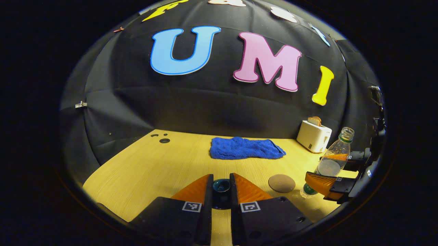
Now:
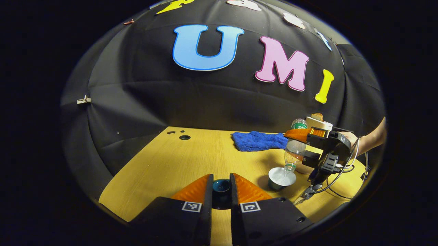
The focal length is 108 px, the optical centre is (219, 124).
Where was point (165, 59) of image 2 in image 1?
[146, 65]
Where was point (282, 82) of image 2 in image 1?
[267, 81]
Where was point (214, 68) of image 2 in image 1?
[188, 71]
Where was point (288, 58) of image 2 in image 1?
[274, 54]
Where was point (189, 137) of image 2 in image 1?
[168, 140]
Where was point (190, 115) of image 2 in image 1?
[171, 119]
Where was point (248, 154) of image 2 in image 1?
[220, 162]
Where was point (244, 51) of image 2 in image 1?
[220, 50]
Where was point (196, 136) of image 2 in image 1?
[176, 140]
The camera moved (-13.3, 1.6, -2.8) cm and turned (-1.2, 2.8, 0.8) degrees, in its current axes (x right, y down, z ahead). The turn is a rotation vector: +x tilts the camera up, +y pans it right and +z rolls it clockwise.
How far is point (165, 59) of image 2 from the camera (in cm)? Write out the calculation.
In image 1: (146, 65)
Lens distortion: too large to triangulate
Estimated depth: about 36.9 cm
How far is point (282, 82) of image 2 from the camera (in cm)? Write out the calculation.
In image 1: (267, 81)
Lens distortion: too large to triangulate
Estimated depth: about 47.0 cm
